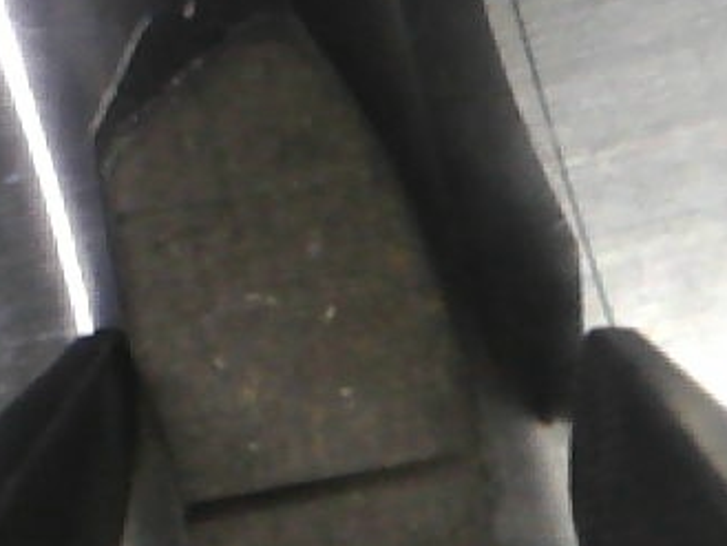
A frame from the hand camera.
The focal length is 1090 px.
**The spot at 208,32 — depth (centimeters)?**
11.7

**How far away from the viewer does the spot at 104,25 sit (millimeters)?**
122

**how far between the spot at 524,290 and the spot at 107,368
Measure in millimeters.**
54

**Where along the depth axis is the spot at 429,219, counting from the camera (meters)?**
0.131

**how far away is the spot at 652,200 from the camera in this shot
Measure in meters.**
0.138

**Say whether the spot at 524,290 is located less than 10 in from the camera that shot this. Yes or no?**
yes

